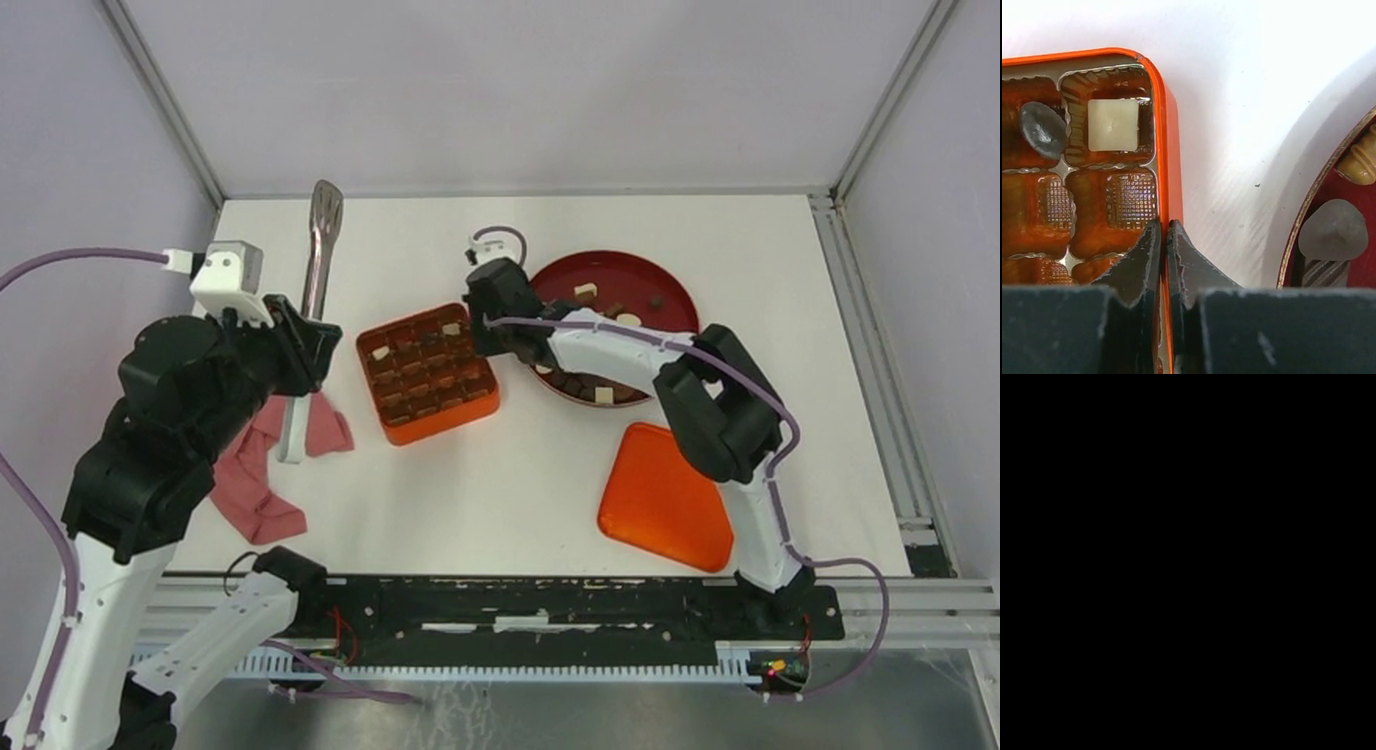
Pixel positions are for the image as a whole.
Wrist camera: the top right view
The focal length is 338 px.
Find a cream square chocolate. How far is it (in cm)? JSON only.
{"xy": [1113, 124], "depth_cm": 16.4}
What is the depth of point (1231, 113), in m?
0.188
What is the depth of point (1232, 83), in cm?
18.7
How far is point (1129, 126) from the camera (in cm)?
16.4
